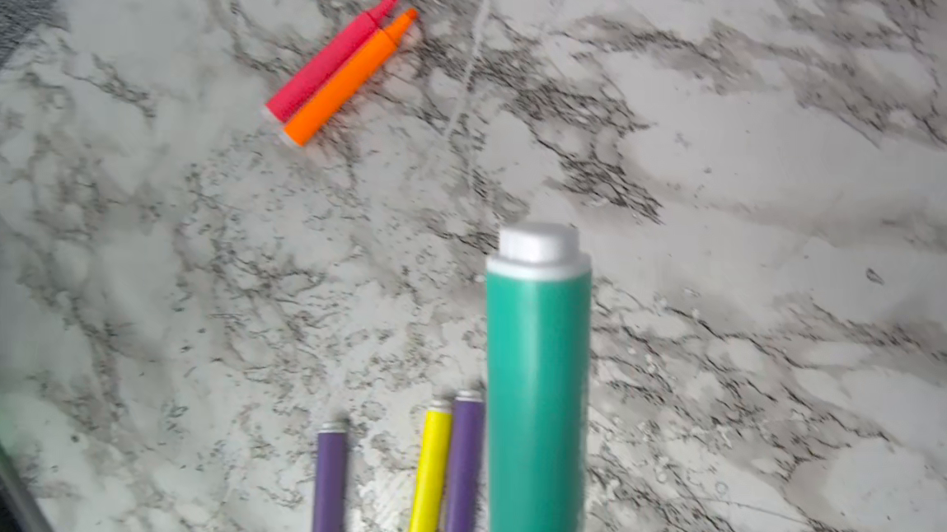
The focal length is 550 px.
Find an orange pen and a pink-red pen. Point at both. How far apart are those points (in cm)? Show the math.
Orange pen: at (377, 49), depth: about 37.7 cm
Pink-red pen: at (316, 72), depth: about 38.4 cm
Gap in the image plane: about 4.6 cm
Depth gap = 38.4 - 37.7 = 0.7 cm
Total distance = sqrt(gap in the image plane^2 + depth gap^2) = sqrt(4.6^2 + 0.7^2) = 4.7 cm
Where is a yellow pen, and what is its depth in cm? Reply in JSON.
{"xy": [437, 419], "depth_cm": 30.5}
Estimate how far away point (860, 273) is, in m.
0.284
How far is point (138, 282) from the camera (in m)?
0.394
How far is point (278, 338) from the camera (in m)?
0.356
